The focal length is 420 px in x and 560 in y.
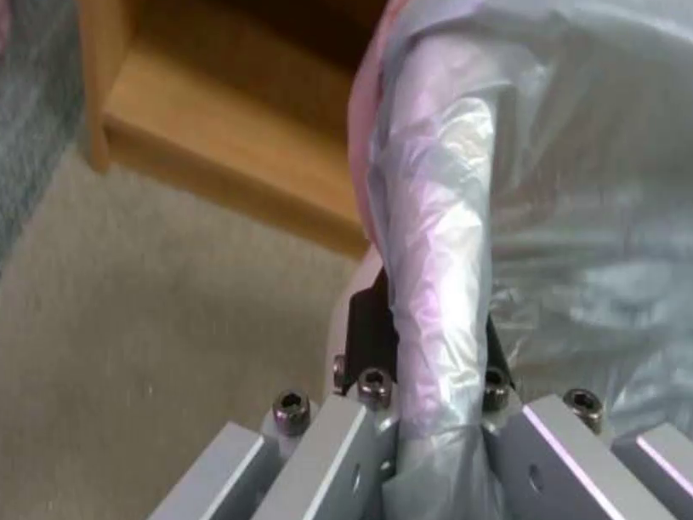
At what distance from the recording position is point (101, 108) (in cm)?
40.4

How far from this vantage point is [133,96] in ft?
1.397

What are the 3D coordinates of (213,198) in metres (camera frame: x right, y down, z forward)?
(-0.151, -0.052, 0.484)

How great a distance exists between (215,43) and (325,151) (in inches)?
6.26

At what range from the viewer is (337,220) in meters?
0.481

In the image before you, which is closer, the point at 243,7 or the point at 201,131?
the point at 201,131

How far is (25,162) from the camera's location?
0.428 m

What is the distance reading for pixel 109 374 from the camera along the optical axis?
38.1cm

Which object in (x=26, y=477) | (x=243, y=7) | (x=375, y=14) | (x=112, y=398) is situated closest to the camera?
(x=26, y=477)

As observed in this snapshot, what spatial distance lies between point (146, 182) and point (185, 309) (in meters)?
0.120

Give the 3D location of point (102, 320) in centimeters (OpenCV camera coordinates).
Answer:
(-22.5, 4.2, 39.7)

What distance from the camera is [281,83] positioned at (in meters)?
0.521

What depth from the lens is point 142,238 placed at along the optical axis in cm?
44.2

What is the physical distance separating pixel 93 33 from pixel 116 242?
0.148m

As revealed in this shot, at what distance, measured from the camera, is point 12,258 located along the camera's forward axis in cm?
38.9

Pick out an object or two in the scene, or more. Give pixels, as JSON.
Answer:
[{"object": "garbage bag", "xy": [600, 221]}]

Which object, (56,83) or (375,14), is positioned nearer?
(56,83)

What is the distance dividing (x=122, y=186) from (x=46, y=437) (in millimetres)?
198
